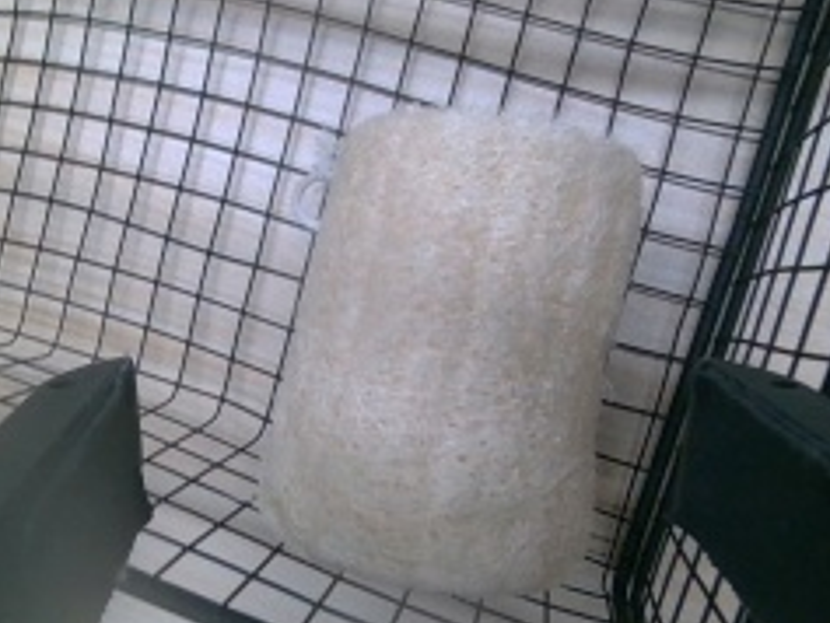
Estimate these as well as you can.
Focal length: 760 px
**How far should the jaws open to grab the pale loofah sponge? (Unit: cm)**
approx. 5.3 centimetres

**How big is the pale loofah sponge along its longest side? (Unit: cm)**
approx. 7.7 centimetres

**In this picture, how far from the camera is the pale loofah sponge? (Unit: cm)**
approx. 12.1 centimetres

